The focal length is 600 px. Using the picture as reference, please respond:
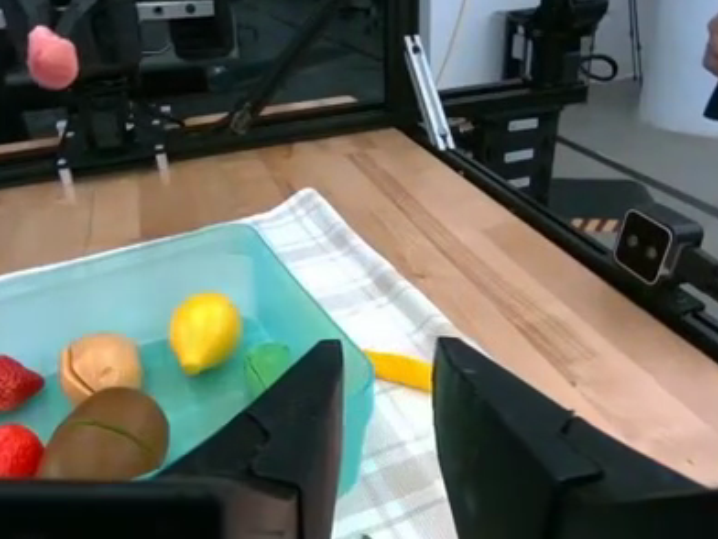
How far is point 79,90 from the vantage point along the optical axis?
2.082 feet

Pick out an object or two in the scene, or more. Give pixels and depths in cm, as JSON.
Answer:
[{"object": "strawberry", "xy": [2, 382], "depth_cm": 32.3}]

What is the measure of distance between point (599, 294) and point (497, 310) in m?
0.08

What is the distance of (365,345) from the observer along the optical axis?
1.250ft

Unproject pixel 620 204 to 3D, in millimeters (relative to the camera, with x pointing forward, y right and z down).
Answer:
(2456, 1064, -266)

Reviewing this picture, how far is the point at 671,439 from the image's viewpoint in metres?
0.31

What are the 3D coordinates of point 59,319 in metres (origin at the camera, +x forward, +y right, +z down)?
(0.358, -0.185, 0.031)

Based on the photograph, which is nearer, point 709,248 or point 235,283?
point 235,283

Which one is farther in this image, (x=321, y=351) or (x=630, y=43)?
(x=630, y=43)

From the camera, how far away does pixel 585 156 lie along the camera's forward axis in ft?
9.74

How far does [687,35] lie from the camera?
9.734 feet

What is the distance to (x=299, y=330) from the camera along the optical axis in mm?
332

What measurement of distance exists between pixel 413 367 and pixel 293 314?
2.98 inches

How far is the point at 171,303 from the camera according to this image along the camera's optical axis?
0.39 metres

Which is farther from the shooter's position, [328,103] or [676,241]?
[328,103]

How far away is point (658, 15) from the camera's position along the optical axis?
3.08m

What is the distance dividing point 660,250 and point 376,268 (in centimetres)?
19.6

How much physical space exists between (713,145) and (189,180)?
3.11 metres
